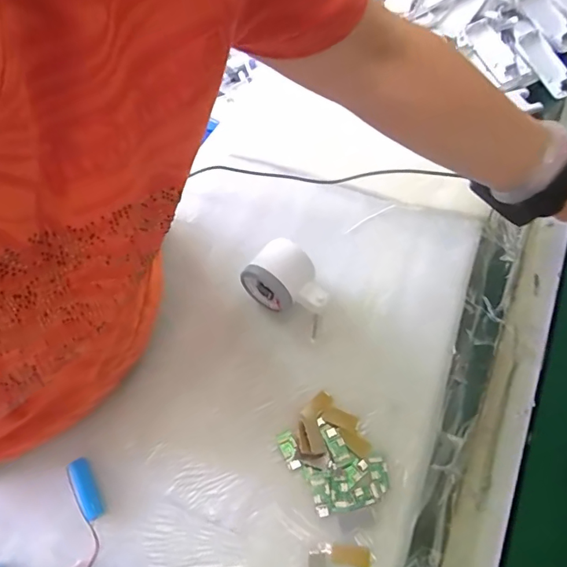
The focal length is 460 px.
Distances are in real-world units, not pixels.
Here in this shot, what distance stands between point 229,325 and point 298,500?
6.63 inches

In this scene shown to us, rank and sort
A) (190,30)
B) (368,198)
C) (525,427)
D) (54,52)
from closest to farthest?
(54,52) → (190,30) → (525,427) → (368,198)

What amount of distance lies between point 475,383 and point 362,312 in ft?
0.403

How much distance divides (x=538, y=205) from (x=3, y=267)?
0.397 meters

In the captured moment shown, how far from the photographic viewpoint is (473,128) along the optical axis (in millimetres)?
354

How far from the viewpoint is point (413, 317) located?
455 mm

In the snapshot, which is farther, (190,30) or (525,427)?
(525,427)

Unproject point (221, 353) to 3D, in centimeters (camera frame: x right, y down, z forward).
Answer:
(-5.9, 6.6, 43.1)

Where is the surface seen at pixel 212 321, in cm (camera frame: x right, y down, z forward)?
(-7.1, 3.8, 45.2)

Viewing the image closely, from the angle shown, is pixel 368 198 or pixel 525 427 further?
pixel 368 198

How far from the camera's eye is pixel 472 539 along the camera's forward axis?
14.53 inches

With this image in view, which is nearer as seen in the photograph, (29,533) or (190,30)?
(190,30)

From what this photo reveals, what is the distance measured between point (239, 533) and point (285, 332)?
0.176 meters

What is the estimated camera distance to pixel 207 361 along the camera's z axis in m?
0.425

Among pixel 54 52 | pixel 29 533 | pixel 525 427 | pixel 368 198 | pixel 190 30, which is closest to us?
pixel 54 52

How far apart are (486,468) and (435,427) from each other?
0.167 feet

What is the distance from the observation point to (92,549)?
0.355 metres

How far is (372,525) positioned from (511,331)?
0.750ft

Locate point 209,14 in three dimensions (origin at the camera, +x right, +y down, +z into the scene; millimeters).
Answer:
(-33, -122, 207)

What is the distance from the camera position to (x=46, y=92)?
184 mm

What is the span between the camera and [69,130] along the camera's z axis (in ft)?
0.645

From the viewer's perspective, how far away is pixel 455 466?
38.6 centimetres

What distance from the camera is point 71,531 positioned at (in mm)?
361
